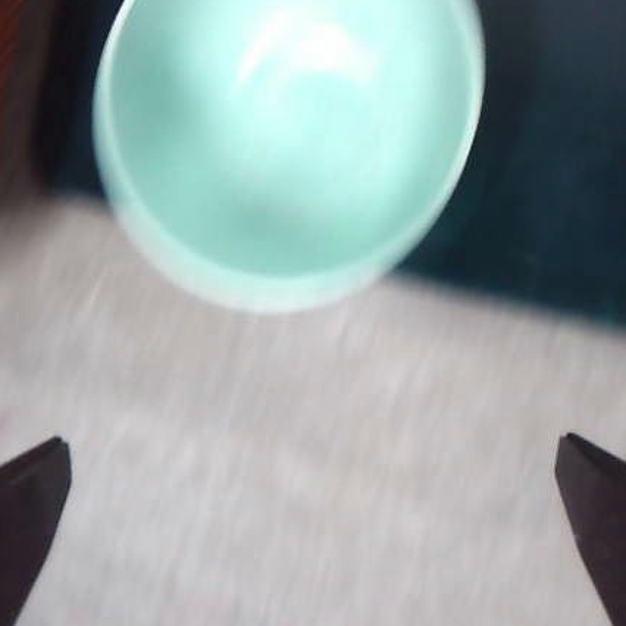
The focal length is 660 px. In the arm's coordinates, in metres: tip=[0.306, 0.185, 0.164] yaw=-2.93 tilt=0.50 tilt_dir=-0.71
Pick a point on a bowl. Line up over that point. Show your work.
Bowl: pixel (290, 115)
Spot straight below the gripper: (423, 384)
Offset right in the image ≈ -0.051 m
Offset up in the image ≈ 0.103 m
Image right, in the arm's axes = (cos(yaw), sin(yaw)) = (cos(-2.93), sin(-2.93)) = (-0.978, -0.210)
Image up, in the arm's axes = (-sin(yaw), cos(yaw)) = (0.210, -0.978)
Move = offset right · image right + offset up · image up = -0.051 · (-0.978, -0.210) + 0.103 · (0.210, -0.978) = (0.072, -0.090) m
Goal = tip + move = (0.306, 0.185) + (0.072, -0.090) = (0.378, 0.095) m
Length of the move = √(0.072² + (-0.090)²) = 0.115 m
Lined up already (within 0.02 m)? 0.115 ≥ 0.02, so no
